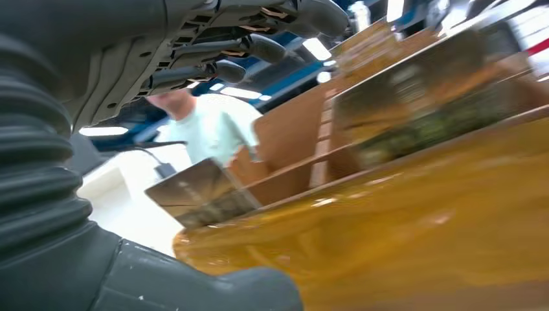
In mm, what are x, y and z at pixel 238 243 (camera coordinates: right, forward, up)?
(-18, 134, -41)

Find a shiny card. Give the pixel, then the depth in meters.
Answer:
(197, 195), 0.136 meters

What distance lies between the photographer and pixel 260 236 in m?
0.128

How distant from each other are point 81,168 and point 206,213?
642 millimetres

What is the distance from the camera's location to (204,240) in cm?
14.3

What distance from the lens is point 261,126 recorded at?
0.891 feet

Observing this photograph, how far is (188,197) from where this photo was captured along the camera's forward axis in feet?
0.454

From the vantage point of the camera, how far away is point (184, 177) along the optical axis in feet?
0.427

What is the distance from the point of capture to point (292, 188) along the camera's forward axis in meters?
0.153

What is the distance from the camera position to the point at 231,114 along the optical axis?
3.248 feet

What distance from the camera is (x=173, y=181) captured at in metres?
0.133

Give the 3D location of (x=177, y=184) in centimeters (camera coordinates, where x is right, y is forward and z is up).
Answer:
(-4.8, 13.4, -1.3)
